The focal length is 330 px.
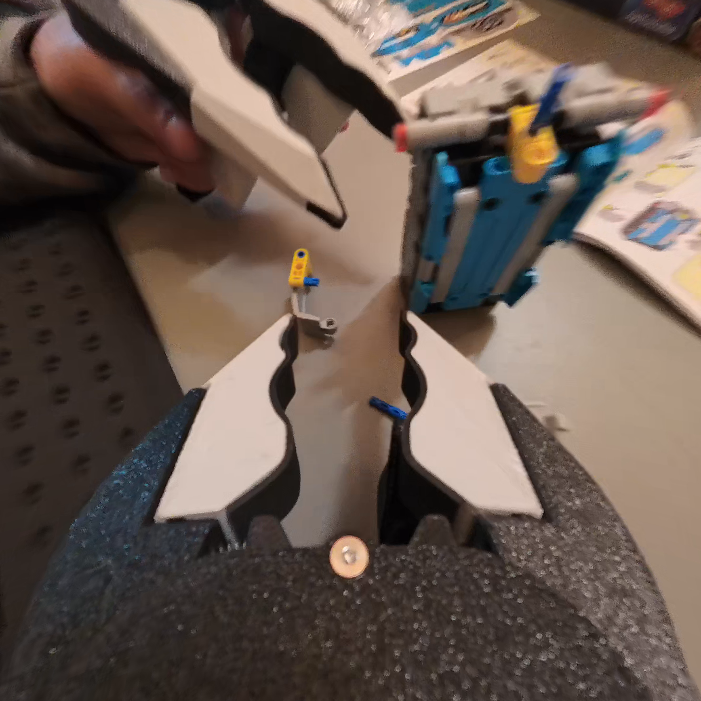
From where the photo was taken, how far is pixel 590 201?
11.0cm

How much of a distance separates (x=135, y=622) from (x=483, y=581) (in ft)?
0.163

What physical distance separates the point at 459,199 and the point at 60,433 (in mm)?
217

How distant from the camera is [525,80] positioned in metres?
0.103

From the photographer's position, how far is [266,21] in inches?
5.52

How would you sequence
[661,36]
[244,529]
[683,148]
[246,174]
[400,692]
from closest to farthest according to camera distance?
[400,692], [244,529], [246,174], [683,148], [661,36]

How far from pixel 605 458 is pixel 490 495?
141 millimetres

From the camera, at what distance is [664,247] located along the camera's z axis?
0.622 feet

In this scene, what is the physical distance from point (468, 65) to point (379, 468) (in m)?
0.347

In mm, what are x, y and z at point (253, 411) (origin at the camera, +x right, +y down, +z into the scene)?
(-25, 16, 84)

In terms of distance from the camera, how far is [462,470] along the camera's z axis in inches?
2.72

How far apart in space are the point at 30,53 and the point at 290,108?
13.3cm

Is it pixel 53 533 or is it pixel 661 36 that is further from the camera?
pixel 661 36

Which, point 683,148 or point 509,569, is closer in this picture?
point 509,569

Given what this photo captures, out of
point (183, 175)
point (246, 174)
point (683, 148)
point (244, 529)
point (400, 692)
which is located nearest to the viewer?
point (400, 692)

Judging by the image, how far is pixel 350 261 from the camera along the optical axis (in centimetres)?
22.0

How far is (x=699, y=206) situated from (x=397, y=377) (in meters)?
0.213

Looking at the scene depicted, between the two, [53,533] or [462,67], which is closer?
[53,533]

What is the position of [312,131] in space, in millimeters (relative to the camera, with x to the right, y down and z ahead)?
(-21, -122, 180)

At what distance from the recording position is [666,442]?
0.161 meters

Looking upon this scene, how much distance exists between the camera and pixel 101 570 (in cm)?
5.4

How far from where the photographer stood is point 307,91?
0.539 ft

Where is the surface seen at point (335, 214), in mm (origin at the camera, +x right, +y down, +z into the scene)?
(-6, -53, 126)
